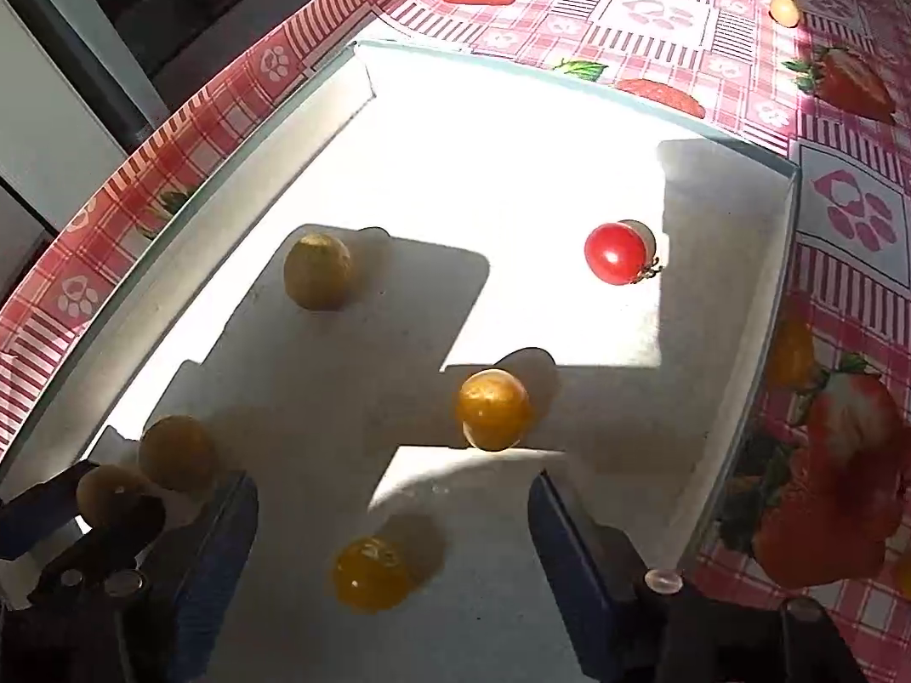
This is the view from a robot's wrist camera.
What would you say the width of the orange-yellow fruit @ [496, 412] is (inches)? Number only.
0.8
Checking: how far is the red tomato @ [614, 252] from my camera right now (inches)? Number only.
6.1
